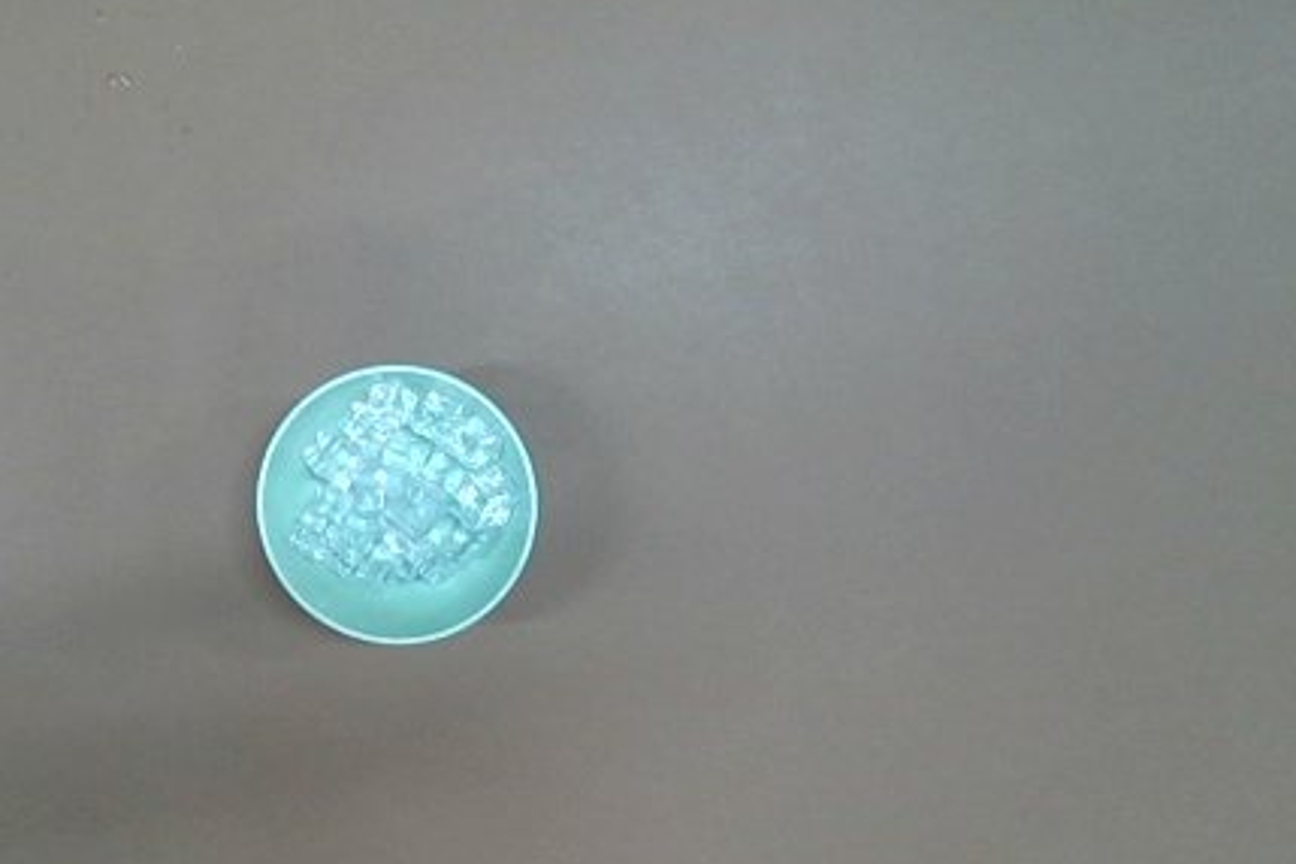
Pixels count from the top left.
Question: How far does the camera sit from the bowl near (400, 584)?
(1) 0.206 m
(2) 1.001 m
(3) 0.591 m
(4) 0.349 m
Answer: (3) 0.591 m

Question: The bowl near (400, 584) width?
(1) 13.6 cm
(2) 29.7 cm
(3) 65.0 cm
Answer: (1) 13.6 cm

